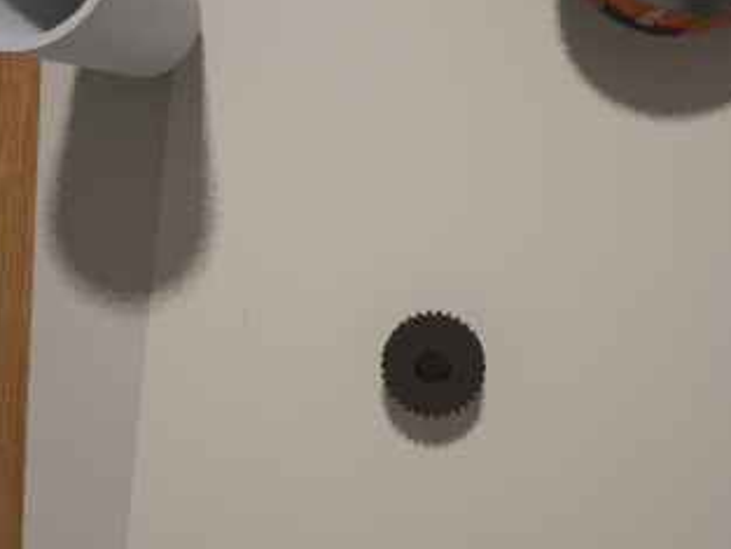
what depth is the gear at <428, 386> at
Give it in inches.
10.2
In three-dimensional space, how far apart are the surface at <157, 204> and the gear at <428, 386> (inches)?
5.3
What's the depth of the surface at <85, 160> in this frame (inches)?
11.3
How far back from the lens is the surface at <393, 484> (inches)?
11.0
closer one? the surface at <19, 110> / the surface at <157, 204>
surface at <157, 204>
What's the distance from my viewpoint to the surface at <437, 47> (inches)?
10.5
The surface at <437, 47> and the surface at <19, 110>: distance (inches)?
44.6
